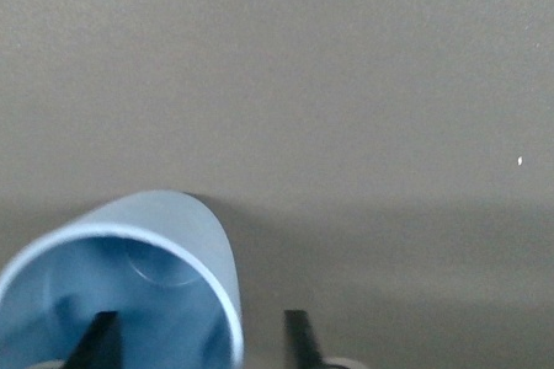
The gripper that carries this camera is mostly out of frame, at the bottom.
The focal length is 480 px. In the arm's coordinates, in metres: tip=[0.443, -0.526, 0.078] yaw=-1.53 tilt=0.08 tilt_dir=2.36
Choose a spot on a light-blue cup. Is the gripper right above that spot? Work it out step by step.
Light-blue cup: pixel (144, 282)
Where the gripper would land: (216, 299)
Gap right in the picture ≈ -0.037 m
Gap up in the picture ≈ 0.000 m
Picture right, in the arm's axes = (cos(yaw), sin(yaw)) = (cos(-1.53), sin(-1.53)) = (0.041, -0.999)
Picture up, in the arm's axes = (-sin(yaw), cos(yaw)) = (0.999, 0.041)
Move = gap right · picture right + gap up · picture up = -0.037 · (0.041, -0.999) + 0.000 · (0.999, 0.041) = (-0.002, 0.037) m
New position = tip + move = (0.443, -0.526) + (-0.002, 0.037) = (0.441, -0.489) m
Length of the move = √((-0.002)² + 0.037²) = 0.037 m
Lined up (within 0.02 m)? 0.037 ≥ 0.02, so no
